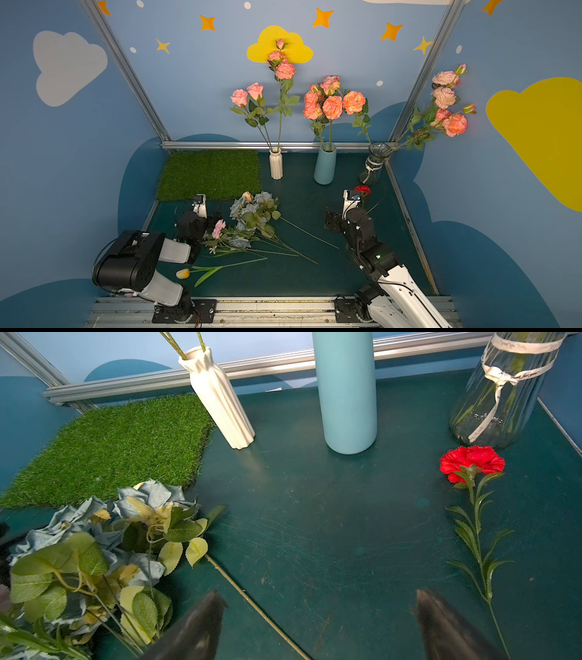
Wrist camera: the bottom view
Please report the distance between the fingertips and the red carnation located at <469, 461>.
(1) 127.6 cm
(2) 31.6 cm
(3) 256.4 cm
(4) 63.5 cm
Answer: 2
